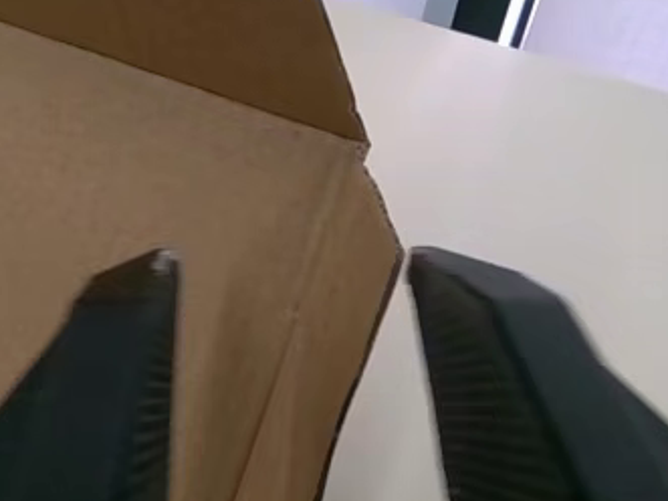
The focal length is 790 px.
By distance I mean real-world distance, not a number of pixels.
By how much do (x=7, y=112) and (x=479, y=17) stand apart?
1.796 feet

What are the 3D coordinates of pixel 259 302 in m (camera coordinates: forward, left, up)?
(0.127, 0.012, -0.008)

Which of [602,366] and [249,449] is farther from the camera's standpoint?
[249,449]

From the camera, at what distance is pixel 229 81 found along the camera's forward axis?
132mm

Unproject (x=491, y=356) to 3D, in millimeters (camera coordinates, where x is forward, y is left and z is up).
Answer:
(77, -14, -10)

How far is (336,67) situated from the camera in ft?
0.395

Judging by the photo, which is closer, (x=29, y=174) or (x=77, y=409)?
(x=77, y=409)

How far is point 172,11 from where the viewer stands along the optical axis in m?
0.122

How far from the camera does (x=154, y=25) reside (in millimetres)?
127

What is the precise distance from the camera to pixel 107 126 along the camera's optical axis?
0.451 ft

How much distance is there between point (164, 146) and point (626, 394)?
90 mm

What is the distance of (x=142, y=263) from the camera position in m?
0.088

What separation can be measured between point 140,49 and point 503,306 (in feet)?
0.275

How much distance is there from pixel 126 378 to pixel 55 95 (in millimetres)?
89

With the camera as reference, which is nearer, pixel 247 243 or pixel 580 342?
pixel 580 342

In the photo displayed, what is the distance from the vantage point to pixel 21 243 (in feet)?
0.448

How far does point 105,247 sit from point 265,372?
1.37 inches

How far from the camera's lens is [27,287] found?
0.135 meters

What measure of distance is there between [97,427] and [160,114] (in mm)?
84

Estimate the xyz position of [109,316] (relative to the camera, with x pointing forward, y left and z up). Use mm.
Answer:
(75, 22, -6)

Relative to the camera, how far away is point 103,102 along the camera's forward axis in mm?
138
